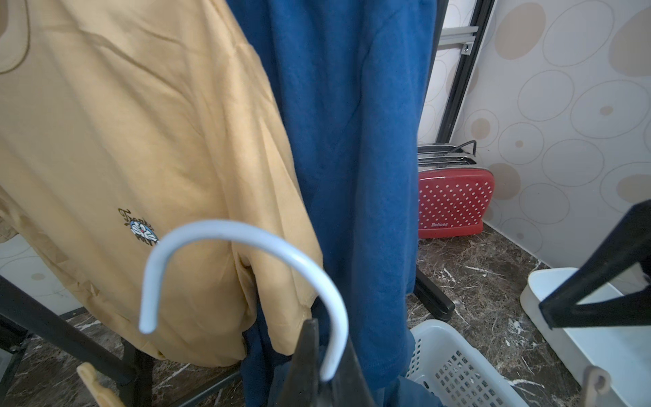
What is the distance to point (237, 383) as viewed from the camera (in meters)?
0.398

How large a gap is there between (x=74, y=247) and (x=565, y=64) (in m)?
0.903

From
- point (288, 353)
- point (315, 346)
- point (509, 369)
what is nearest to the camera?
point (315, 346)

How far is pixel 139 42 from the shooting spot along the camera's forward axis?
0.369ft

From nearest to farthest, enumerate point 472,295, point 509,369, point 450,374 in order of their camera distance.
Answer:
point 450,374
point 509,369
point 472,295

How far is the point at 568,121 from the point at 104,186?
82.2cm

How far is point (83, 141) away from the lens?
0.530 ft

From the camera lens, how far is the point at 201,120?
129 mm

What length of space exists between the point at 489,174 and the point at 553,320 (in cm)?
49.8

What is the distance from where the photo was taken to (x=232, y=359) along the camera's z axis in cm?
37.2

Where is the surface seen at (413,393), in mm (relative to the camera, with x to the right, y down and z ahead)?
(119, 240, 309)

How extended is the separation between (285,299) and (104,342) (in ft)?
1.764

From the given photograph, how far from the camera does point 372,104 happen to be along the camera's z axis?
11.4 cm

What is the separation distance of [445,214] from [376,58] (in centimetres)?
57.1

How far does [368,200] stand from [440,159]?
1.736 feet

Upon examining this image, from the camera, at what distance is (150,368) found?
41.2 centimetres

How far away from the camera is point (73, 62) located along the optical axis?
0.124 metres

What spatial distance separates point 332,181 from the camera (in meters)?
0.174

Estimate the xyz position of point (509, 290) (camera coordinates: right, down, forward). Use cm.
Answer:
(41.8, 18.6, 52.5)

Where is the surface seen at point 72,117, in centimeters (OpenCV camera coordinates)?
(-17.1, -5.4, 15.2)

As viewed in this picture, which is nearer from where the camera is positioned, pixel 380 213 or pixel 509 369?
pixel 380 213

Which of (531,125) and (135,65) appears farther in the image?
(531,125)

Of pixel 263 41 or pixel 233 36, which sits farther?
pixel 263 41
